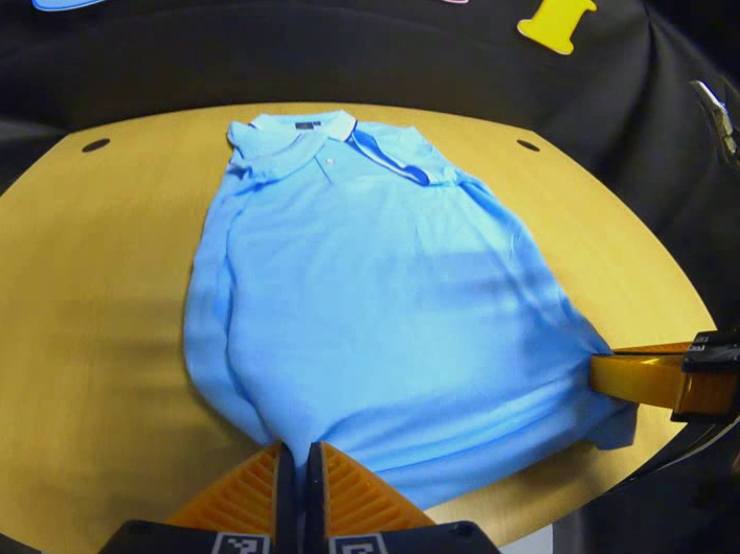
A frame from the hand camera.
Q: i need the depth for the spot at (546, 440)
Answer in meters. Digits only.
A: 0.174
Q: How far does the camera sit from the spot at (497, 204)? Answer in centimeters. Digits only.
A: 35.1
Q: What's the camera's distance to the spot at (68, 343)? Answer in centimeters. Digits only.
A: 16.4
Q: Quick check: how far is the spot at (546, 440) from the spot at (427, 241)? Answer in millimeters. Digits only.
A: 209
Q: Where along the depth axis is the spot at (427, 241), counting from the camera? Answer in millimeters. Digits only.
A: 299
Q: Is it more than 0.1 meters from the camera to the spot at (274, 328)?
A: yep
